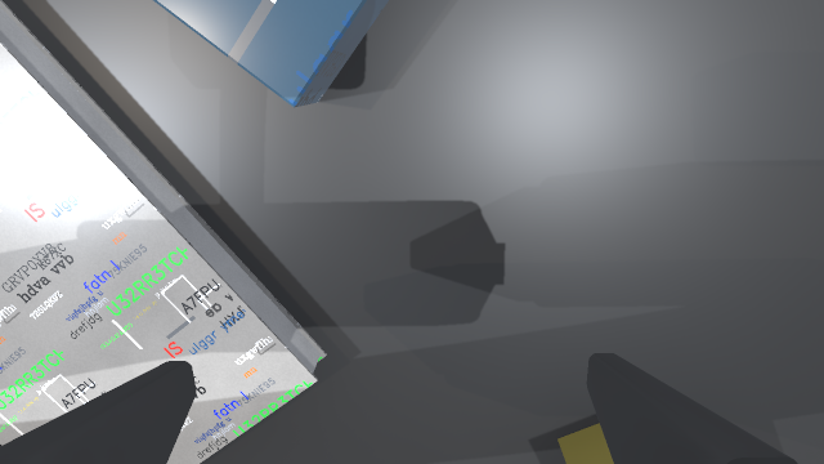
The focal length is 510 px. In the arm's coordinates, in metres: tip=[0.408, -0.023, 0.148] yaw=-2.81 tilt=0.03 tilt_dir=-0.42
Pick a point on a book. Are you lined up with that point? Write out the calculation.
Book: pixel (120, 272)
Spot straight below the gripper: (403, 267)
Gap right in the image ≈ -0.096 m
Gap up in the image ≈ 0.007 m
Image right, in the arm's axes = (cos(yaw), sin(yaw)) = (cos(-2.81), sin(-2.81)) = (-0.946, -0.326)
Image up, in the arm's axes = (-sin(yaw), cos(yaw)) = (0.326, -0.946)
Move = gap right × image right + gap up × image up = -0.096 × (-0.946, -0.326) + 0.007 × (0.326, -0.946) = (0.093, 0.025) m
Goal = tip + move = (0.408, -0.023) + (0.093, 0.025) = (0.501, 0.002) m
Distance to move = √(0.093² + 0.025²) = 0.096 m
Lined up (within 0.02 m)? 0.096 ≥ 0.02, so no
